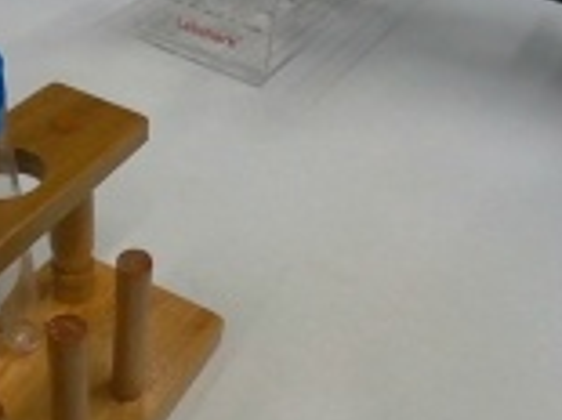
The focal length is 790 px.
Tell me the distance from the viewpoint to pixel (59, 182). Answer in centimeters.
Around 20.8 centimeters.

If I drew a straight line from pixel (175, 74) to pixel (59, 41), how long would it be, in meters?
Around 0.069 meters.

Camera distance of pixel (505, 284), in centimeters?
Around 33.0 centimeters.

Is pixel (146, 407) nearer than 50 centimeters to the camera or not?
Yes.

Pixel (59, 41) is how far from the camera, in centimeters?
Around 43.1 centimeters.

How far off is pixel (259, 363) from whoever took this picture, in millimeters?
Around 279 millimeters.

